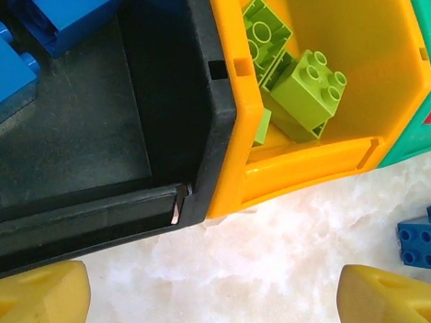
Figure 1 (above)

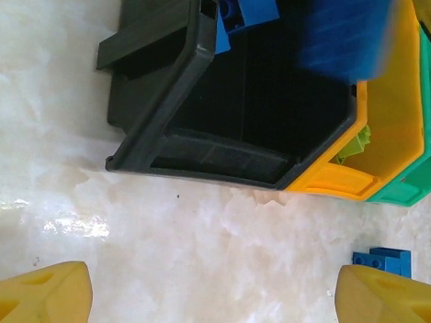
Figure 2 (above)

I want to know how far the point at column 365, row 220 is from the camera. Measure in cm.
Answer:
The point at column 365, row 220 sits about 39.0 centimeters away.
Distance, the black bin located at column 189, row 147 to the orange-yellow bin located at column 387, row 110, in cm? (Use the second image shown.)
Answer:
I get 20.9 centimeters.
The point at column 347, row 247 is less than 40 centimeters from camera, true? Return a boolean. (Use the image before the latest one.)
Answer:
True
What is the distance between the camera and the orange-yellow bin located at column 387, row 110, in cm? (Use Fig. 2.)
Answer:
Close to 30.1 centimeters.
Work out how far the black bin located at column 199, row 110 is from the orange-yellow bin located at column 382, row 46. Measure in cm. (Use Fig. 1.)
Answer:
Somewhere around 12.4 centimeters.
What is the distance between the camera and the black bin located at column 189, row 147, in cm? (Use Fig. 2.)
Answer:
The depth is 16.6 centimeters.
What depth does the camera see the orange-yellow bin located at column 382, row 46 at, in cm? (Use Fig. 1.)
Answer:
About 19.5 centimeters from the camera.
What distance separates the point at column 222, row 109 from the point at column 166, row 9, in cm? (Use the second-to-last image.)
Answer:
4.8 centimeters
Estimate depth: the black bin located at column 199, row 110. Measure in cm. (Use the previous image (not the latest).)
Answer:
The depth is 13.1 centimeters.
